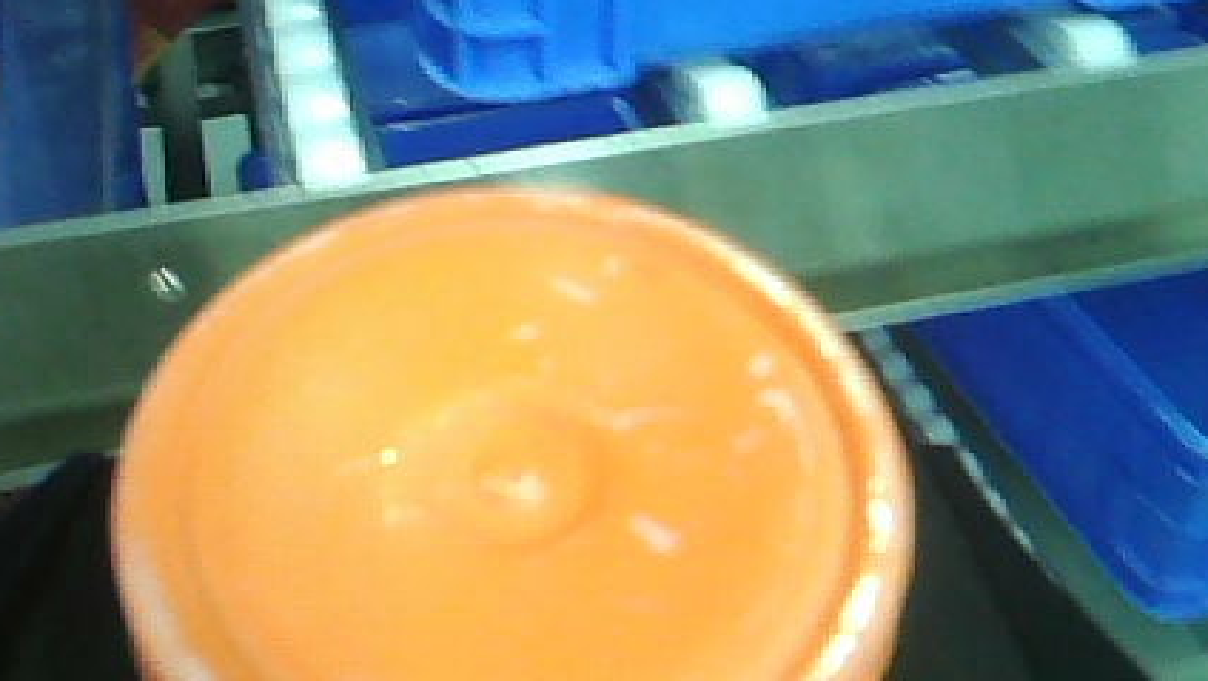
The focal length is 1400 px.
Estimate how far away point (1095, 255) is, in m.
0.533
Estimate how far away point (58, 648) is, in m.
0.089
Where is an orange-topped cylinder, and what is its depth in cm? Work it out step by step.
Pixel: (508, 471)
Edges: (112, 537), (913, 537)
Apparent span = 913 - 112 = 801 px
Actual span ~ 4.8 cm
Depth = focal length * actual span / apparent span = 1400 * 4.8 / 801 = 8.4 cm
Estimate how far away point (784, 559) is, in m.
0.081
